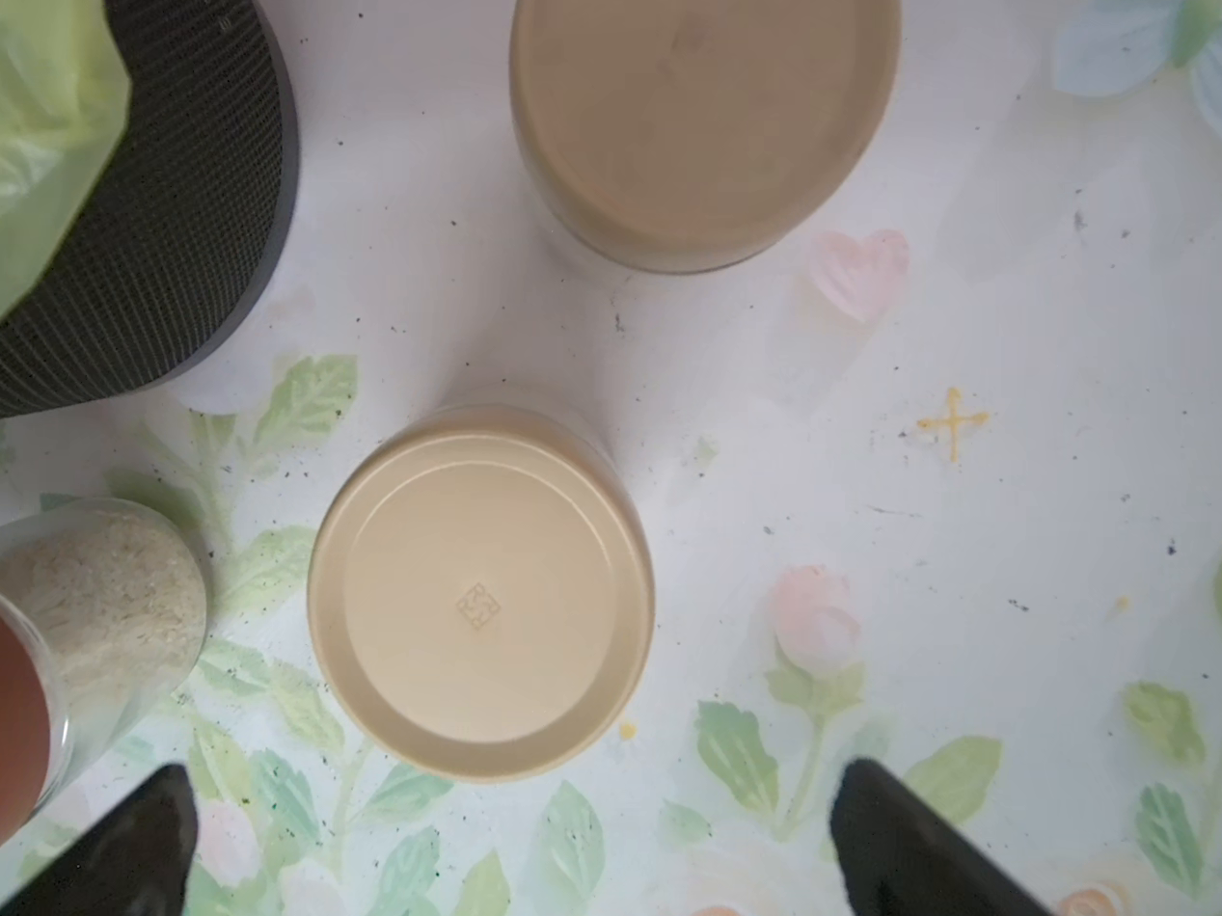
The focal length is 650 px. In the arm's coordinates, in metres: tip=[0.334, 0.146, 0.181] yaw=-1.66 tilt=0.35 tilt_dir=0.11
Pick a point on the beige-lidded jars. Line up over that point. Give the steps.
Beige-lidded jars: at (478, 595)
Going straight down, the gripper lands at: (539, 612)
Offset right in the picture ≈ -0.014 m
Offset up in the picture ≈ 0.004 m
Picture right, in the arm's axes = (cos(yaw), sin(yaw)) = (cos(-1.66), sin(-1.66)) = (-0.089, -0.996)
Picture up, in the arm's axes = (-sin(yaw), cos(yaw)) = (0.996, -0.089)
Move = offset right · picture right + offset up · picture up = -0.014 · (-0.089, -0.996) + 0.004 · (0.996, -0.089) = (0.005, 0.014) m
Goal = tip + move = (0.334, 0.146) + (0.005, 0.014) = (0.339, 0.160) m
Distance to move = √(0.005² + 0.014²) = 0.015 m
Already lined up (within 0.02 m)? 0.015 < 0.02, so yes
